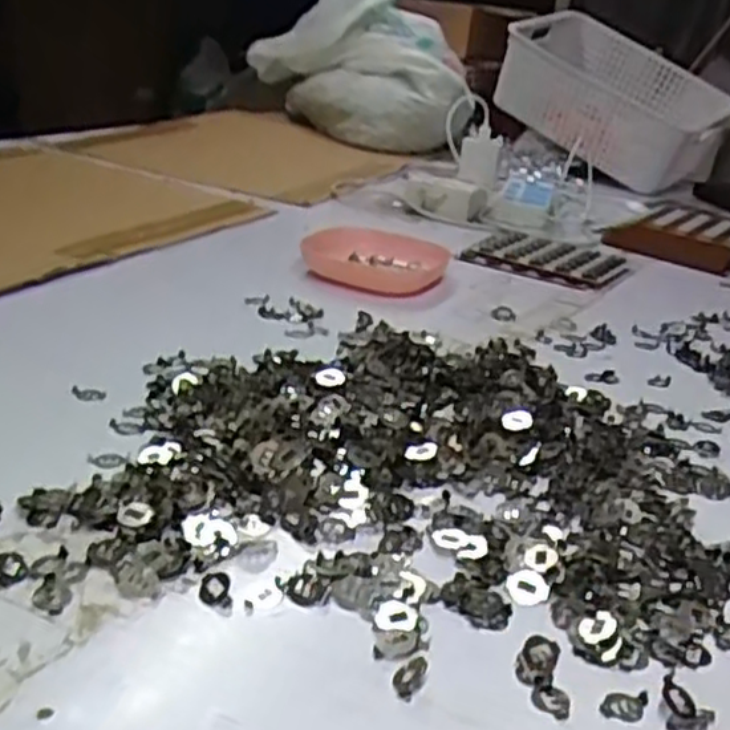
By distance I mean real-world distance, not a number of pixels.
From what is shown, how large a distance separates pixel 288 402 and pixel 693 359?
401 mm

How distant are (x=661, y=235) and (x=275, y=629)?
2.723 ft

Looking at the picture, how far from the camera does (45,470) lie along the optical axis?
1.659ft

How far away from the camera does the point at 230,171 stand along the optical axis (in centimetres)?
162.9

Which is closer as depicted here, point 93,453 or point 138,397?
point 93,453

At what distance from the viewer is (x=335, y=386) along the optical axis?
59.5 cm

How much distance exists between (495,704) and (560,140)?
1.393 m

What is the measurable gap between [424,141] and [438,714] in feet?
4.291

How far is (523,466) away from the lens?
540mm

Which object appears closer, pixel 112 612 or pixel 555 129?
pixel 112 612

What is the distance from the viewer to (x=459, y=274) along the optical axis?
3.068 ft

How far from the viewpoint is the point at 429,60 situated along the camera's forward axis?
1.629 m

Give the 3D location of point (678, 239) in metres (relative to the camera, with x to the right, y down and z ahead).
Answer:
(0.378, -0.151, 1.063)

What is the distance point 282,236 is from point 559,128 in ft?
2.613

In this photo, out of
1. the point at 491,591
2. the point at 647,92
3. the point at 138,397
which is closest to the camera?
the point at 491,591

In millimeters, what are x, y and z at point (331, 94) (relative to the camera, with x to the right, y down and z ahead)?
(-59, -473, 1568)

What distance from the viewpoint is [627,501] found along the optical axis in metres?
0.513

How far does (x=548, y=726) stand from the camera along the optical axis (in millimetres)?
360

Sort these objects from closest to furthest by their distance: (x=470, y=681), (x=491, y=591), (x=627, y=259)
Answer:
(x=470, y=681), (x=491, y=591), (x=627, y=259)

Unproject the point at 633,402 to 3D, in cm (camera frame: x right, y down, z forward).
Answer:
(20.0, 2.8, 65.5)

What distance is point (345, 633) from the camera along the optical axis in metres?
0.401

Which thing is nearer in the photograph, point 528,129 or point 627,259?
point 627,259

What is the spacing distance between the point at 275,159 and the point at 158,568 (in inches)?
50.69
